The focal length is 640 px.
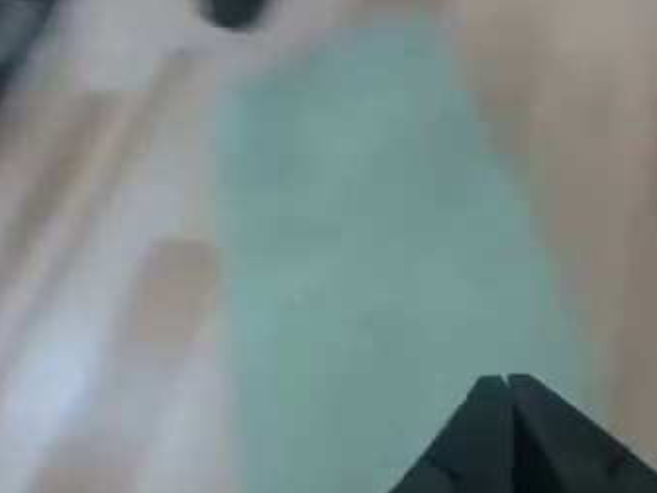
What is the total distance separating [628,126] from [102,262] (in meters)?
0.21

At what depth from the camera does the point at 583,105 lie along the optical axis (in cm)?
21.4

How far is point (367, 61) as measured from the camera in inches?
10.68

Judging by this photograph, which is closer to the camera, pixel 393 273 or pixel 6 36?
pixel 393 273

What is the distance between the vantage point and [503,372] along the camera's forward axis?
0.579ft

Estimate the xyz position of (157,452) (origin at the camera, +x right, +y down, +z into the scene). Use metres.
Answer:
(-0.054, 0.067, 0.212)

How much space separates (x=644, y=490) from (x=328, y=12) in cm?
27.5

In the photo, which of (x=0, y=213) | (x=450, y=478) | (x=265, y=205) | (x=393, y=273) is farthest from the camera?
(x=0, y=213)

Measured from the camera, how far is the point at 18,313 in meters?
0.28

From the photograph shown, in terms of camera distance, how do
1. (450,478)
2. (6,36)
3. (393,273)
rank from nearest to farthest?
(450,478), (393,273), (6,36)

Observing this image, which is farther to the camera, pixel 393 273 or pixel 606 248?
pixel 393 273

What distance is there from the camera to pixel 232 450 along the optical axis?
201mm

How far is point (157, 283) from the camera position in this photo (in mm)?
253

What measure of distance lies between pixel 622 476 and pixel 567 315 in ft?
0.39

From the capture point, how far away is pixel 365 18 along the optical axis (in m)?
0.29

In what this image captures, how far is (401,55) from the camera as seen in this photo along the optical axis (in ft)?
0.87

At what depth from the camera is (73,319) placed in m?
0.26

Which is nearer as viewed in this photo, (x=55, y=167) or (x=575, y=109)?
(x=575, y=109)

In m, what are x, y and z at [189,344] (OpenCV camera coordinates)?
(-0.047, 0.034, 0.231)

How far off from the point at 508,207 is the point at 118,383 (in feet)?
0.49

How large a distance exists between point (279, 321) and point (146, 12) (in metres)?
0.22

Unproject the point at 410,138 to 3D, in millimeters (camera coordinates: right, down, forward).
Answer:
(31, -40, 239)

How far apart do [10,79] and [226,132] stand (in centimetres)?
14.5
